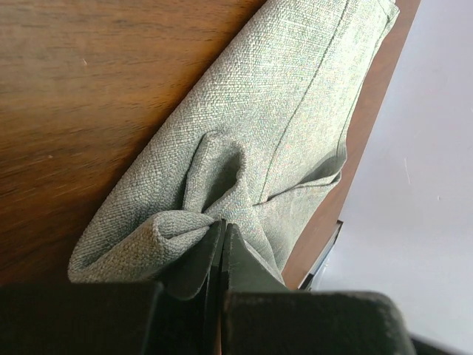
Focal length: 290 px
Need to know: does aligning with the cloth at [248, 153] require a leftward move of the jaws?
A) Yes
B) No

B)

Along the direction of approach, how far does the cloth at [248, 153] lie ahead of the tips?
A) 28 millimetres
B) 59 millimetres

A)

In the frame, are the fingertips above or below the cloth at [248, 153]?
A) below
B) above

A)

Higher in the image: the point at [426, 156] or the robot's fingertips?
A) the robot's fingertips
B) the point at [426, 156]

B)

